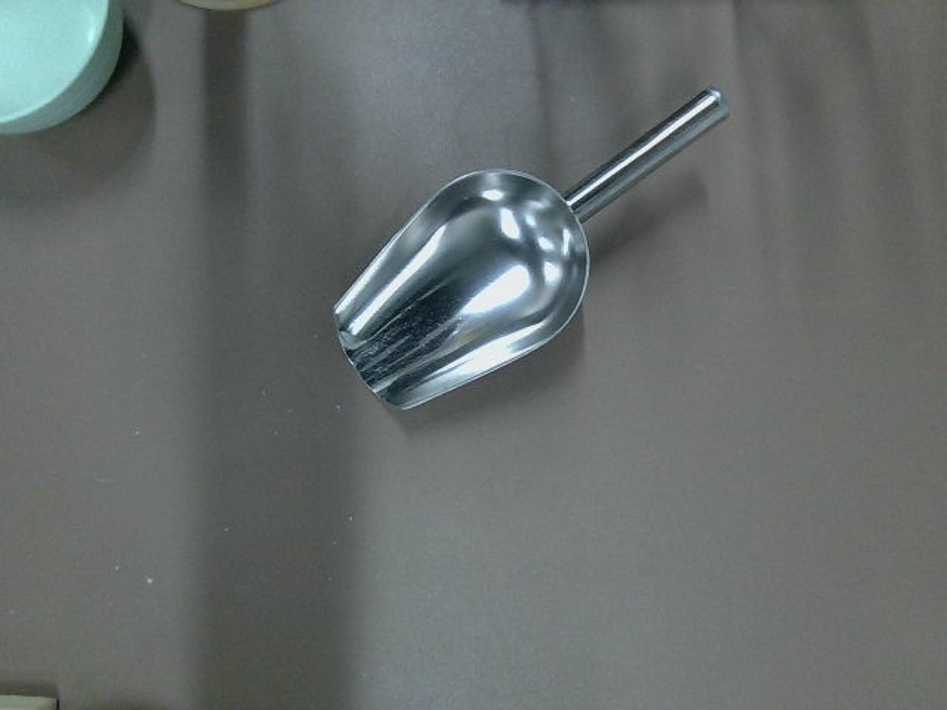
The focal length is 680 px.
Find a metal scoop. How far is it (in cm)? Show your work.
Pixel: (481, 277)
Opposite edges: (476, 172), (586, 281)
Size in pixels = √((586 − 476)² + (281 − 172)²) = 155 px
True size ≈ 8.0 cm
Depth = focal length × true size / size in pixels = 680 × 8.0 / 155 = 35.1 cm
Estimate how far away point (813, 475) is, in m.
0.381
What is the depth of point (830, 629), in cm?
37.6
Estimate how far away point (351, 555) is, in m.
0.380
